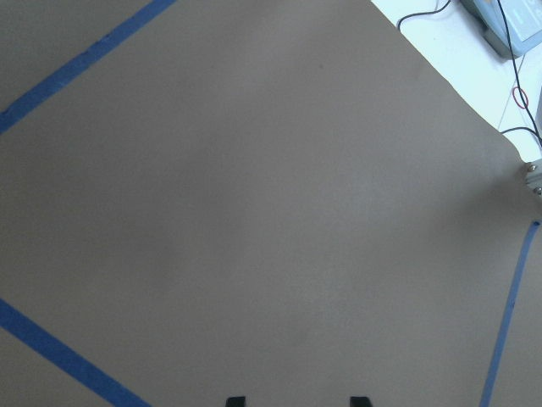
Looking at the spot at pixel column 85, row 84 and the spot at pixel column 50, row 362, what sits nearer the lens is the spot at pixel column 50, row 362.
Seen from the camera, of the spot at pixel column 317, row 243 and the spot at pixel column 398, row 17 the further one is the spot at pixel column 398, row 17.
In the real scene, the spot at pixel column 60, row 49 and the spot at pixel column 362, row 345 are separated by 0.284 m, point to point.
Of the spot at pixel column 362, row 345 and the spot at pixel column 81, row 192, the camera is closer to the spot at pixel column 81, row 192.
In this image, the depth of the spot at pixel column 60, row 49 is roughly 0.246 m.
